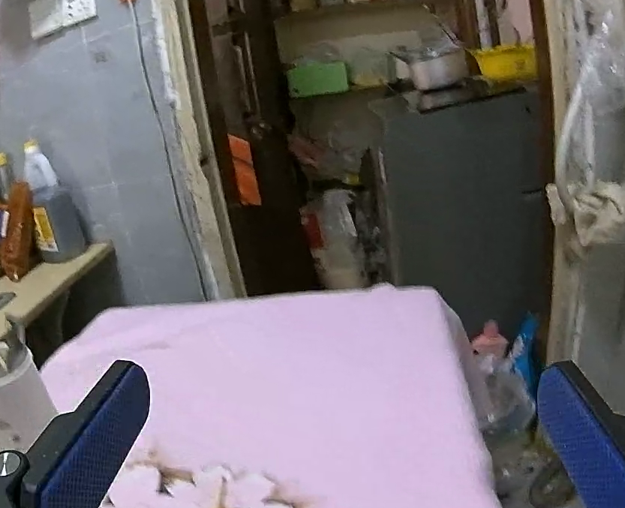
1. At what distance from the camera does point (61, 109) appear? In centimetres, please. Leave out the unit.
82.0
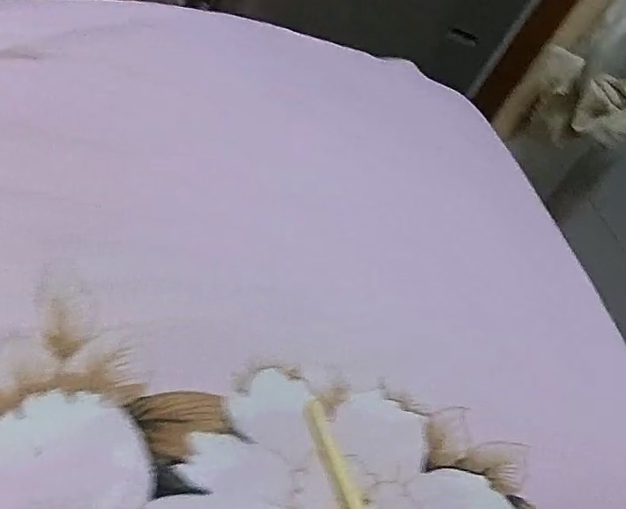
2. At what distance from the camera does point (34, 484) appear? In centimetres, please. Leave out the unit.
11.0
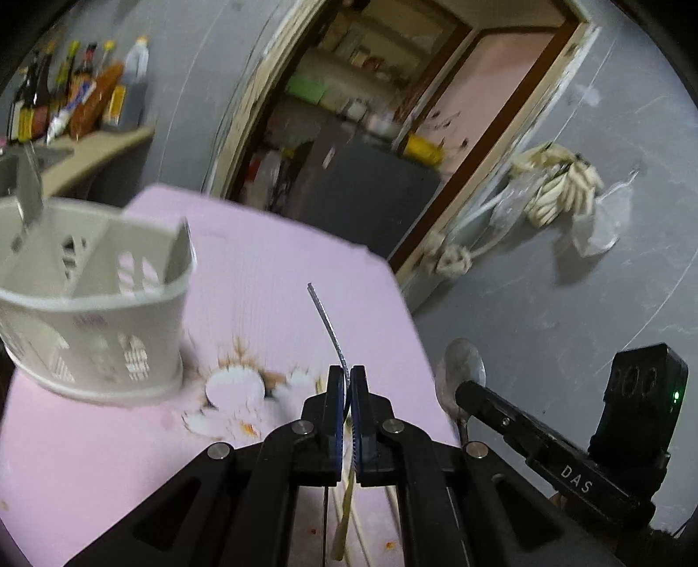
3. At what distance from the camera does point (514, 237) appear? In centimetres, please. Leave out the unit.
73.6
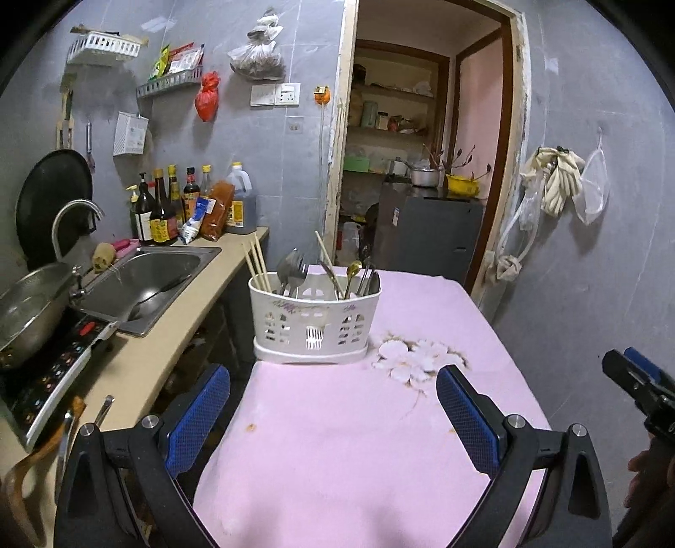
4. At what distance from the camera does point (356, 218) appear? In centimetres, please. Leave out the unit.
198.6
